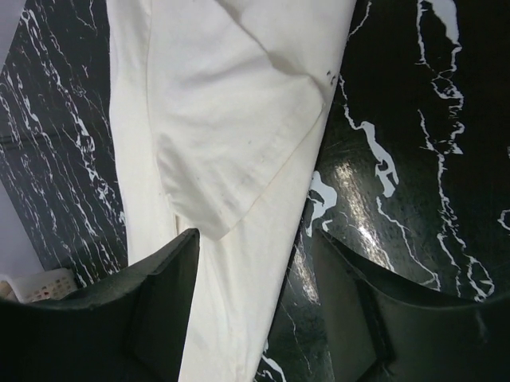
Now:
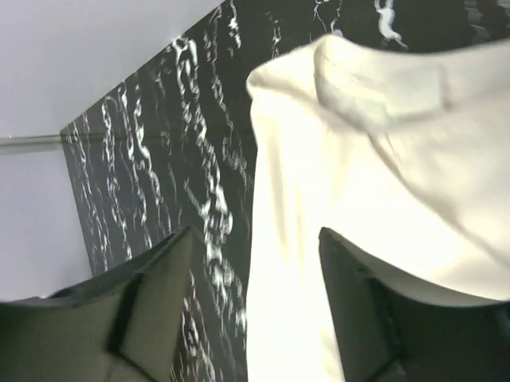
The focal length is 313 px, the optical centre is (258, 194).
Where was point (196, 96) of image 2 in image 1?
[46, 53]
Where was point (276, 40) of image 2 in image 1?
out of view
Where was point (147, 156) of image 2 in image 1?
[37, 119]
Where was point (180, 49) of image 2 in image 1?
[26, 20]
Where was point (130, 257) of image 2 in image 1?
[54, 218]
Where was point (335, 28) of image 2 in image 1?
out of view
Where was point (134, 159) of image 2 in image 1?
[30, 128]
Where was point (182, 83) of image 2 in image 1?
[36, 47]
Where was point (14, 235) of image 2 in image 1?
out of view
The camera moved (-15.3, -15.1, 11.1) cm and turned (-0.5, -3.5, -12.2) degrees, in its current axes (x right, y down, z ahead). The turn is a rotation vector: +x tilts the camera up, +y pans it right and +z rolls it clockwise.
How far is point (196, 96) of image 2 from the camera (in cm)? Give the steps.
Same point in image 1: (46, 53)
Lens distortion: small
With the camera's turn undone = (46, 53) rotated by (0.5, 3.5, 12.2) degrees = (105, 16)
Shift in x = 105 - 196 = -91 px
Pixels from centre = 105 - 258 = -153 px
Depth = (focal length * move right - pixels from centre * move ahead) / shift = (313 * (-15.3) - (-153) * 11.1) / (-91) = (-4788.9 - (-1698.3)) / (-91) = -3090.6 / (-91) = 34.0 cm
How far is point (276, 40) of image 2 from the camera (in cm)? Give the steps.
Same point in image 1: out of view, so can't triangulate
Depth: about 24.7 cm
